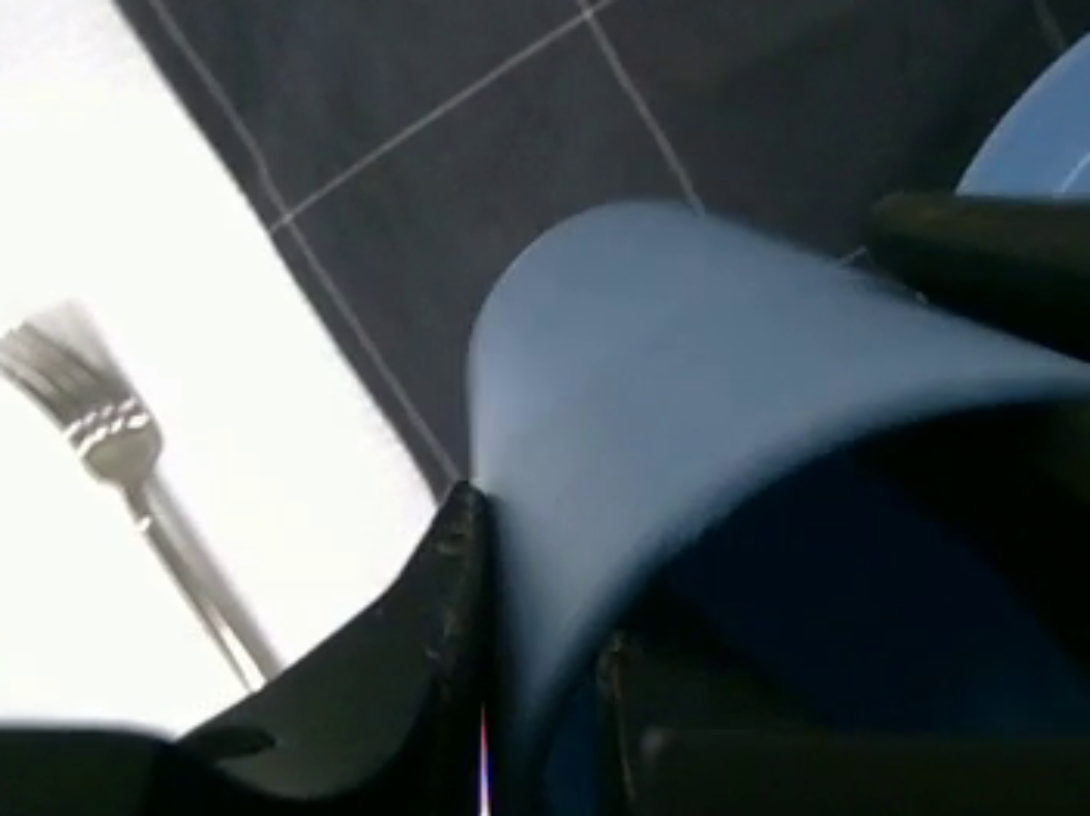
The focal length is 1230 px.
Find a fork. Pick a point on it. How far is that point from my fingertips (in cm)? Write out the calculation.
Where the fingertips would meet: pixel (555, 501), depth ≈ 14.9 cm
Fork: pixel (85, 392), depth ≈ 36.4 cm
Ahead = object depth − fingertip depth = 36.4 − 14.9 = 21.5 cm
Right of the fingertips ≈ -15.0 cm
Down from the fingertips ≈ -0.8 cm
Distance = √(ahead² + right² + down²) = √(21.5² + (-15.0)² + (-0.8)²) = 26.2 cm
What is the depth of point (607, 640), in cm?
9.6
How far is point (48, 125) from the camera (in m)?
0.337
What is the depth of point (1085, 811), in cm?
3.3
